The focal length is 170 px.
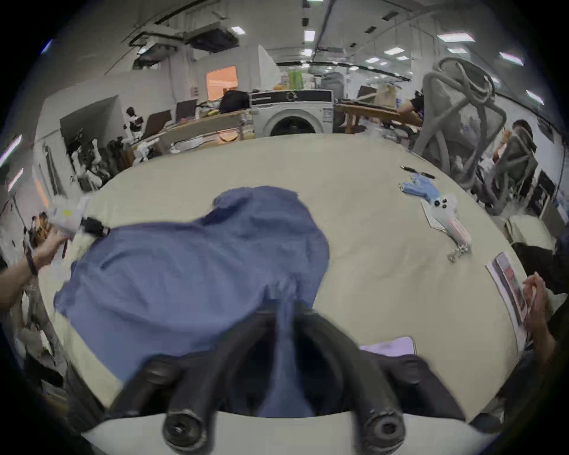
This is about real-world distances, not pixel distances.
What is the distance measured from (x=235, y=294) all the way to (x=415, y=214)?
34.1cm

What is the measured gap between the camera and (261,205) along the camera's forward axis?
282mm

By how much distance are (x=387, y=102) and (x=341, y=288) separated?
1.38 metres

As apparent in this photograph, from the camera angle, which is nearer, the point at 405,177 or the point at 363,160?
the point at 405,177

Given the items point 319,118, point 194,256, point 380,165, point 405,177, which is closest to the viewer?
point 194,256

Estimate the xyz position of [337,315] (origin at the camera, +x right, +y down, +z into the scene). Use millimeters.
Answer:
(57, 94, 159)

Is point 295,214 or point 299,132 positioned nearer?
point 295,214

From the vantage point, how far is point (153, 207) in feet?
1.20

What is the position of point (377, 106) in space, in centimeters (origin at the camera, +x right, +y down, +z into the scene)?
(67.2, -87.9, 88.6)

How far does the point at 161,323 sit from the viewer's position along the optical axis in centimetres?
14.7

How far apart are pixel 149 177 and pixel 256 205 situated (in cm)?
66.9

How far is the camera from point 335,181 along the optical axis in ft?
1.24

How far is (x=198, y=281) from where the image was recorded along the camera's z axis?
0.639ft

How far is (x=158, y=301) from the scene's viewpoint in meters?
0.17

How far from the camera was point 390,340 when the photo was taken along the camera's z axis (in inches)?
4.92

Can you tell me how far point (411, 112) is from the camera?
2.582 ft

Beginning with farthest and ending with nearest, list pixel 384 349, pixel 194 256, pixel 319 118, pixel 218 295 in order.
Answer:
pixel 319 118 → pixel 194 256 → pixel 218 295 → pixel 384 349

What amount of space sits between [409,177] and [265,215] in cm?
42.8

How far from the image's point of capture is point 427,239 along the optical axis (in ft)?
0.71

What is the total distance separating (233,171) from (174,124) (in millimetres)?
1146

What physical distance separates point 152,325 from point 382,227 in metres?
0.36

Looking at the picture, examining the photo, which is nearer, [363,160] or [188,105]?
[363,160]

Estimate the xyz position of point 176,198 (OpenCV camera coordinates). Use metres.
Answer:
(-0.288, -0.078, 0.385)
